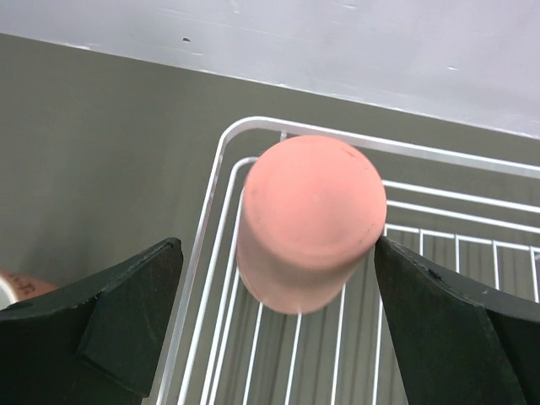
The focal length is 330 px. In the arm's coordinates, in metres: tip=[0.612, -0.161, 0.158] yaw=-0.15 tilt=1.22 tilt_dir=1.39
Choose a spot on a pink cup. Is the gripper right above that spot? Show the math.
Pink cup: pixel (308, 224)
Where the gripper would land: (276, 245)
Gap right in the picture ≈ 0.010 m
Gap up in the picture ≈ 0.001 m
Picture right, in the arm's axes = (cos(yaw), sin(yaw)) = (cos(-0.15), sin(-0.15)) = (0.989, -0.149)
Picture up, in the arm's axes = (-sin(yaw), cos(yaw)) = (0.149, 0.989)
Move = gap right × picture right + gap up × picture up = 0.010 × (0.989, -0.149) + 0.001 × (0.149, 0.989) = (0.010, -0.001) m
Goal = tip + move = (0.612, -0.161) + (0.010, -0.001) = (0.622, -0.162) m
Distance to move = √(0.010² + (-0.001)²) = 0.010 m
Lined up (within 0.02 m)? 0.010 < 0.02, so yes
